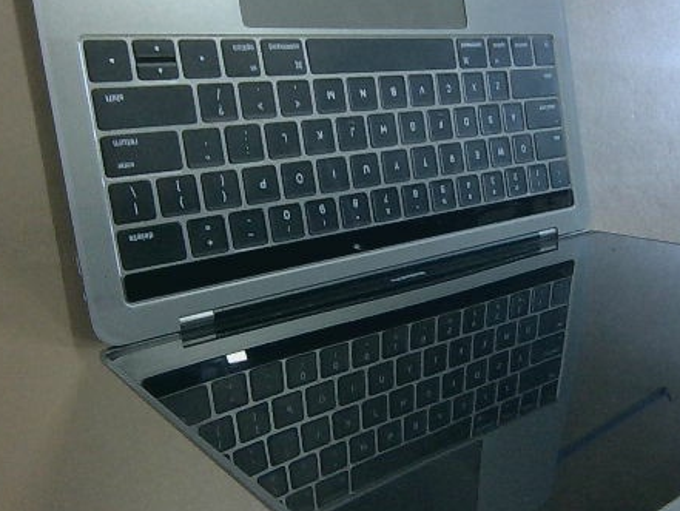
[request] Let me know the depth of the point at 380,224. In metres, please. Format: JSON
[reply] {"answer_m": 0.360}
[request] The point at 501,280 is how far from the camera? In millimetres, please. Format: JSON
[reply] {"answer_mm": 358}
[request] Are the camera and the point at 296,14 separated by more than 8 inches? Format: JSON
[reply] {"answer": true}
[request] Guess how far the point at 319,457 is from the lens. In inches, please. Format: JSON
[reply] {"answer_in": 8.2}
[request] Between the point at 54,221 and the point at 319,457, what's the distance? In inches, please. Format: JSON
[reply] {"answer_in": 5.9}
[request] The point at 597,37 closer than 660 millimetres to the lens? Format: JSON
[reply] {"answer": true}
